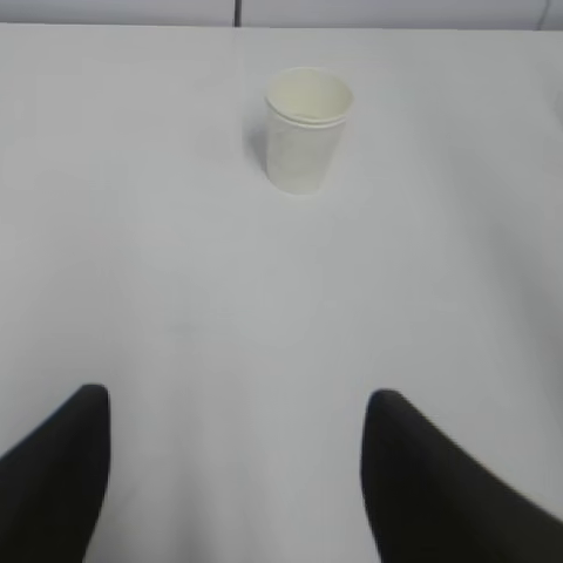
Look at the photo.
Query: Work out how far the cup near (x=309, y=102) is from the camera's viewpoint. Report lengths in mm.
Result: roughly 482 mm
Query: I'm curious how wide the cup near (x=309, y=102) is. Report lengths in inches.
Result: roughly 2.2 in
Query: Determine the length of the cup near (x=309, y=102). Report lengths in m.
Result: roughly 0.100 m
